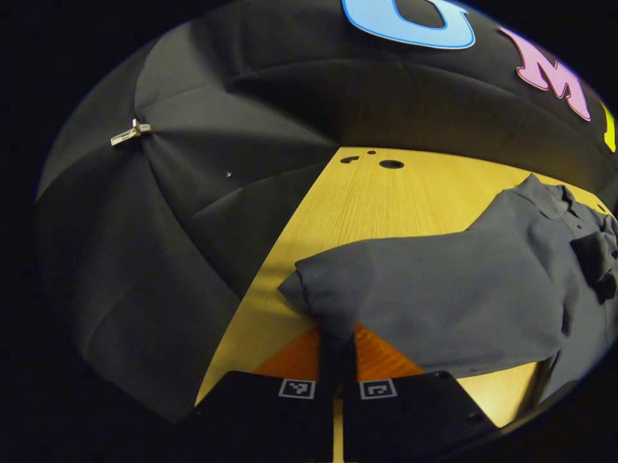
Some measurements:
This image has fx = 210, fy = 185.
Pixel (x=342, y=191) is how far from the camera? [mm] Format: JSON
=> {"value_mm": 331}
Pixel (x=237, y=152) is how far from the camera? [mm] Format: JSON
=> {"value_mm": 436}
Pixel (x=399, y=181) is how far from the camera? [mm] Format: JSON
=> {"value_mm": 332}
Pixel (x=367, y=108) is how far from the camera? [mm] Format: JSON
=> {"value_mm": 378}
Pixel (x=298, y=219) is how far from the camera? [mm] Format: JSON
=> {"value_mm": 285}
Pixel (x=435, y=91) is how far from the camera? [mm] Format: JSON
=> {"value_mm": 278}
